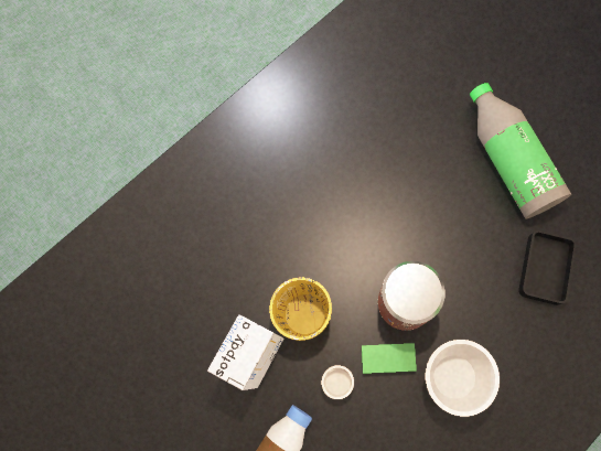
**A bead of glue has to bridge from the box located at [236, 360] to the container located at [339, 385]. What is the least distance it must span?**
roughly 2.7 inches

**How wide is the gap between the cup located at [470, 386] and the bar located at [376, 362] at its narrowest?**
roughly 0.6 inches

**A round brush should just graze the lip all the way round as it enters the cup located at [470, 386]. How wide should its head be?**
roughly 3.1 inches

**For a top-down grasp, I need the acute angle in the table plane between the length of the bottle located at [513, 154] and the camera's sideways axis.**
roughly 66°

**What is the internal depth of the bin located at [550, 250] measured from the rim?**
roughly 0.7 inches

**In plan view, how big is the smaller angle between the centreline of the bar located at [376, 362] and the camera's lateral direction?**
roughly 1°

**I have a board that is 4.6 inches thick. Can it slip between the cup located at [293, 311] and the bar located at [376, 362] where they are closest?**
no

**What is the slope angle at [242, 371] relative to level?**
roughly 0°

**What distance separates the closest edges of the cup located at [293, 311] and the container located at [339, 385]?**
roughly 1.7 inches

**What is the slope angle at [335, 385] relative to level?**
roughly 1°

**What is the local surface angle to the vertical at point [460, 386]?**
roughly 90°

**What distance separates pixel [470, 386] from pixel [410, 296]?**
roughly 6.6 inches

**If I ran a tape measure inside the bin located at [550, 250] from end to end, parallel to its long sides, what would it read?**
roughly 3.3 inches

